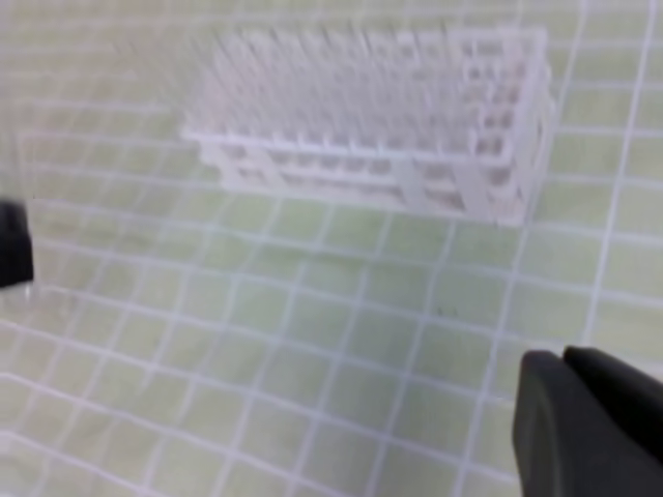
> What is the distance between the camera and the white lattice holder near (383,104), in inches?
15.8 inches
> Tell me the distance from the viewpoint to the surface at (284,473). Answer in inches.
15.0 inches
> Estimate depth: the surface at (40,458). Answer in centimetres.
44.5 centimetres
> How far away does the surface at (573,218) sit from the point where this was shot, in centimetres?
39.3 centimetres
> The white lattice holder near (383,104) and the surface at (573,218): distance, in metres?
0.138 metres
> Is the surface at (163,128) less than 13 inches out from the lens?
no
